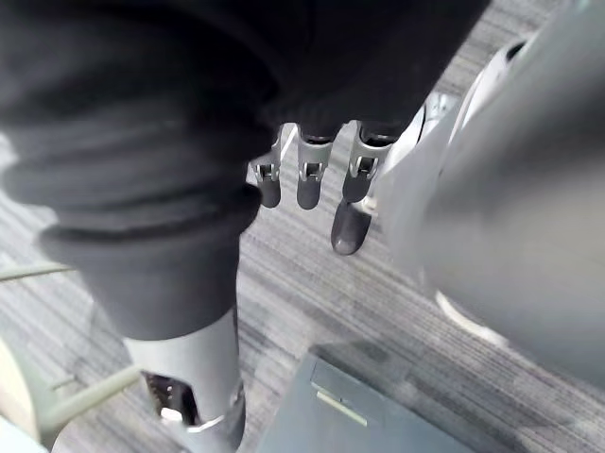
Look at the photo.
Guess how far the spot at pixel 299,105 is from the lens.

8cm.

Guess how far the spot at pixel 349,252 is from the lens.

59cm.

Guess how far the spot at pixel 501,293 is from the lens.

9cm.

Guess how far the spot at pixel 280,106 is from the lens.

7cm.

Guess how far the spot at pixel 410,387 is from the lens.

60cm.

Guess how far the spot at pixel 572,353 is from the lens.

8cm.

